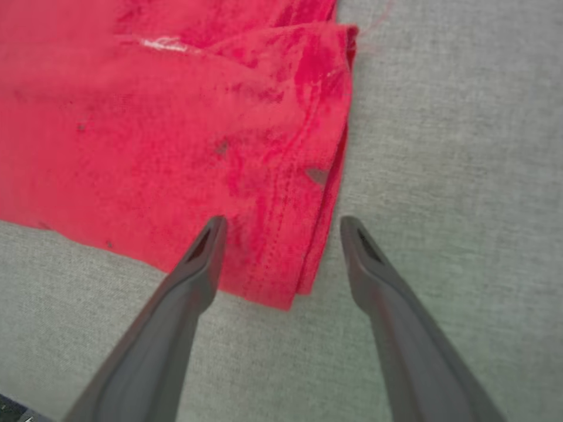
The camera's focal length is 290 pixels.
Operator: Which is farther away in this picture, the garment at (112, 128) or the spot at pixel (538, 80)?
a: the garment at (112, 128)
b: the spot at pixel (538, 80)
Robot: a: the garment at (112, 128)
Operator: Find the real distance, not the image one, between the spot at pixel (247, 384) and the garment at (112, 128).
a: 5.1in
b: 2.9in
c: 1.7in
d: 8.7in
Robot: a: 5.1in
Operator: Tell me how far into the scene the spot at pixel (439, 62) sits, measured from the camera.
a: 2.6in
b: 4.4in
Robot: b: 4.4in
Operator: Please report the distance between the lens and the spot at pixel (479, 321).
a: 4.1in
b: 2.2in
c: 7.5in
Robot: a: 4.1in
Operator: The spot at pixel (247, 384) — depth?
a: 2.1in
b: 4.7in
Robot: b: 4.7in
